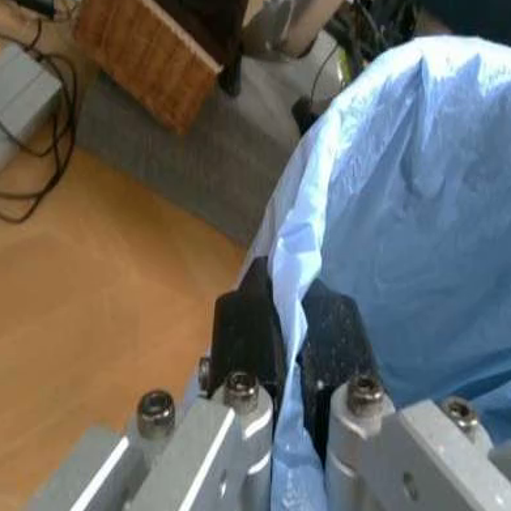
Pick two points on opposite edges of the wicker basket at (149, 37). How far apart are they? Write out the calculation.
True span: about 17.9 cm
Opposite edges: (112, 76), (169, 17)
Apparent span = sqrt((169 - 112)^2 + (76 - 17)^2) = 82 px
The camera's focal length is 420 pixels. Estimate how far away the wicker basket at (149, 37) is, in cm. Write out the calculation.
Depth = focal length * true span / apparent span = 420 * 17.9 / 82 = 91.7 cm
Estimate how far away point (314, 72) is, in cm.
153.9
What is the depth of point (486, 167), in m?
0.167
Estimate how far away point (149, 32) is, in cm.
87.5
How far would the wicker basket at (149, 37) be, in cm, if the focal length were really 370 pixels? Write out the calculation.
Depth = focal length * true span / apparent span = 370 * 17.9 / 82 = 80.8 cm
